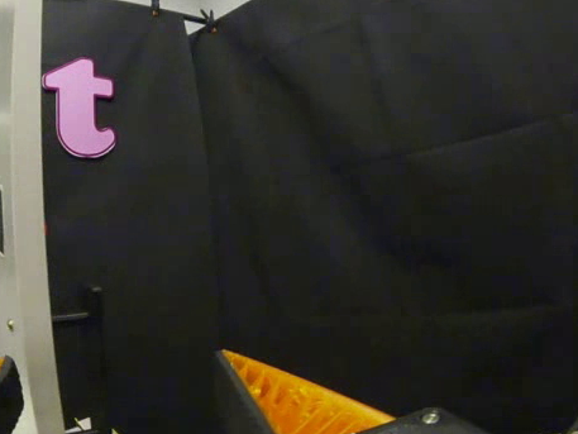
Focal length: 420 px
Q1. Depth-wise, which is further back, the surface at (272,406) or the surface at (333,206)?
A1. The surface at (333,206)

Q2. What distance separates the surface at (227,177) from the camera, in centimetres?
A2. 104.1cm

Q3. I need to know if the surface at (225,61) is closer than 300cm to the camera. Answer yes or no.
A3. Yes

